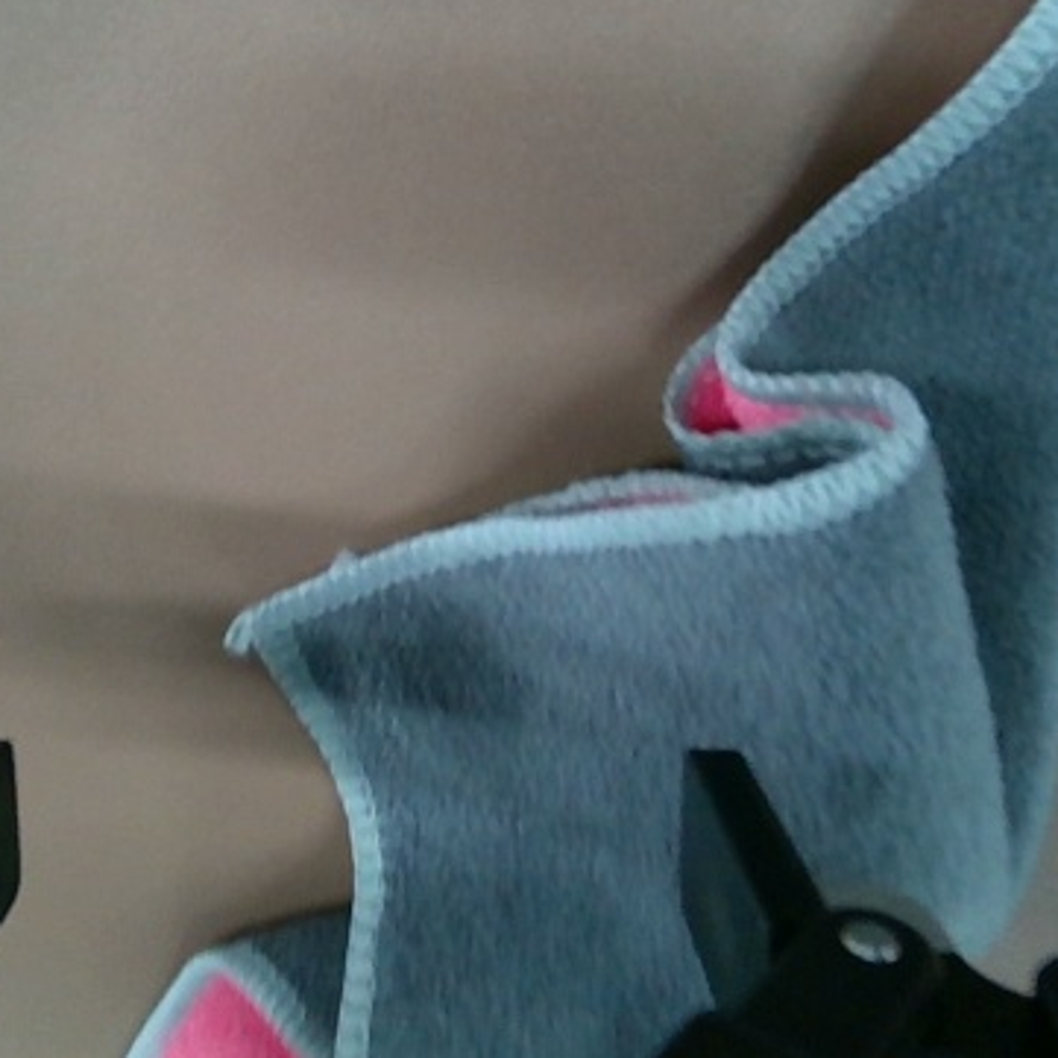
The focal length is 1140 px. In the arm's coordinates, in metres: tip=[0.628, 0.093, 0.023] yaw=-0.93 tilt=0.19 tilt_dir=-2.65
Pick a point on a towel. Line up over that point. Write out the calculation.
Towel: at (833, 599)
Going straight down, the gripper lands at: (370, 692)
Offset right in the image ≈ 0.063 m
Offset up in the image ≈ 0.031 m
Image right, in the arm's axes = (cos(yaw), sin(yaw)) = (cos(-0.93), sin(-0.93)) = (0.598, -0.802)
Image up, in the arm's axes = (-sin(yaw), cos(yaw)) = (0.802, 0.598)
Move = offset right · image right + offset up · image up = 0.063 · (0.598, -0.802) + 0.031 · (0.802, 0.598) = (0.063, -0.032) m
New position = tip + move = (0.628, 0.093) + (0.063, -0.032) = (0.691, 0.061) m
Length of the move = √(0.063² + (-0.032)²) = 0.071 m
Lined up to begin with (within 0.02 m)? 0.071 ≥ 0.02, so no
